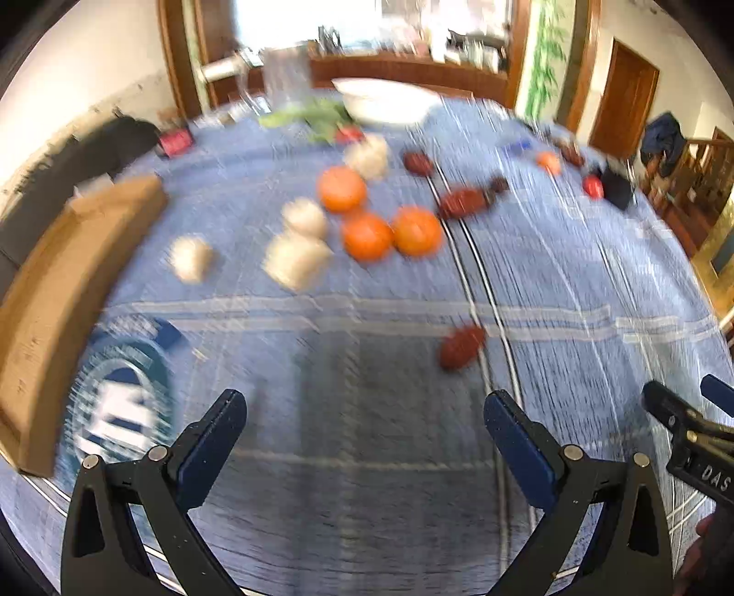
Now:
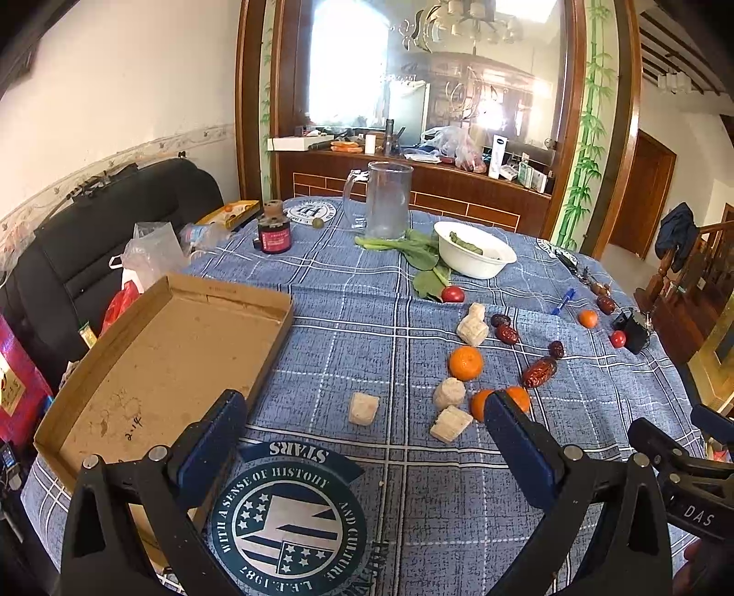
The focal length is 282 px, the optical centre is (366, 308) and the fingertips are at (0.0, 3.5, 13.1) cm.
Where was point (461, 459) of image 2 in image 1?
[315, 311]
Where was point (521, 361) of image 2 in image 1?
[442, 193]
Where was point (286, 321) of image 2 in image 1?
[153, 199]
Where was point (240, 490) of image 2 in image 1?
[81, 379]
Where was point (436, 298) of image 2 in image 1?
[327, 144]
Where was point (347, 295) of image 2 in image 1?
[227, 164]
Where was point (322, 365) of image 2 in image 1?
[178, 231]
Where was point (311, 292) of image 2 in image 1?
[190, 173]
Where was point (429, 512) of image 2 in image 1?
[251, 396]
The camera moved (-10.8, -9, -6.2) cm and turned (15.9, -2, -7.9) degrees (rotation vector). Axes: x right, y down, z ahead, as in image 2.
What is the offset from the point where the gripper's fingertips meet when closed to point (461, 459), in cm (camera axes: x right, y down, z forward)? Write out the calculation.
In image 1: (315, 311)
Lens distortion: too large to triangulate
Estimated depth ≈ 21.0 cm
Right of the camera ≈ 8.3 cm
Down from the camera ≈ 13.1 cm
Offset = (right, down, depth) − fingertips = (8.3, 13.1, 21.0) − (0.0, 3.5, 13.1) = (8.3, 9.6, 7.9) cm
Is that point where the fingertips would close? no
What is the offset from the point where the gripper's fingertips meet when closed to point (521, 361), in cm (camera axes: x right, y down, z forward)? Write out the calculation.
In image 1: (442, 193)
Lens distortion: too large to triangulate
Estimated depth ≈ 30.4 cm
Right of the camera ≈ 19.1 cm
Down from the camera ≈ 6.4 cm
Offset = (right, down, depth) − fingertips = (19.1, 6.4, 30.4) − (0.0, 3.5, 13.1) = (19.1, 2.9, 17.3) cm
Is that point where the fingertips would close? no
